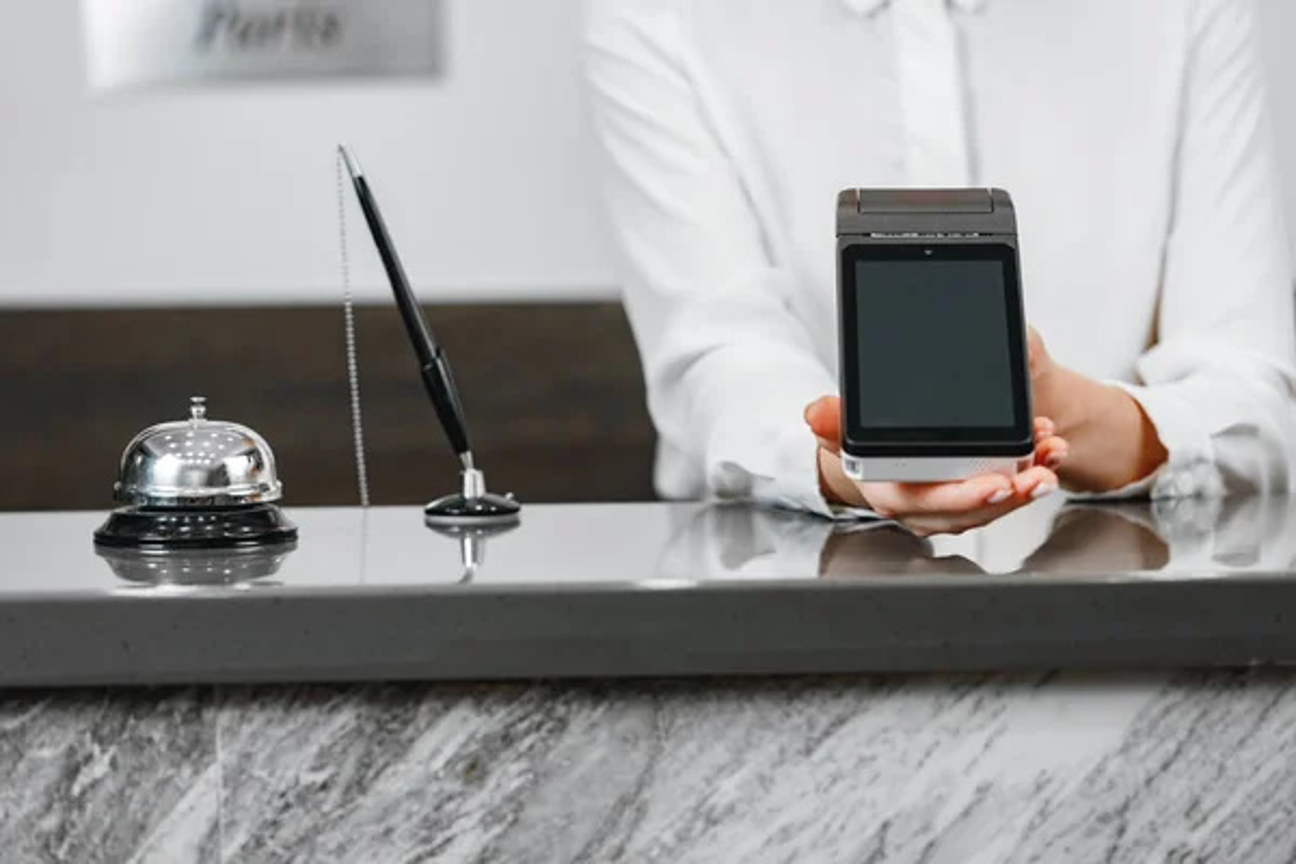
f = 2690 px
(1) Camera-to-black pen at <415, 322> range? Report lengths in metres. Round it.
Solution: 1.2 m
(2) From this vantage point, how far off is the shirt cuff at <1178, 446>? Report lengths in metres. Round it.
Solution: 1.3 m
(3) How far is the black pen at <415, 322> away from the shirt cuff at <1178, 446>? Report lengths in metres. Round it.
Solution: 0.4 m
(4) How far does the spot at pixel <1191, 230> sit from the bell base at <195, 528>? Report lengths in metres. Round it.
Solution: 0.7 m
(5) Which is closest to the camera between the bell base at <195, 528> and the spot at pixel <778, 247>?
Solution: the bell base at <195, 528>
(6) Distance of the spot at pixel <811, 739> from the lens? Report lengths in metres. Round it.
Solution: 1.0 m
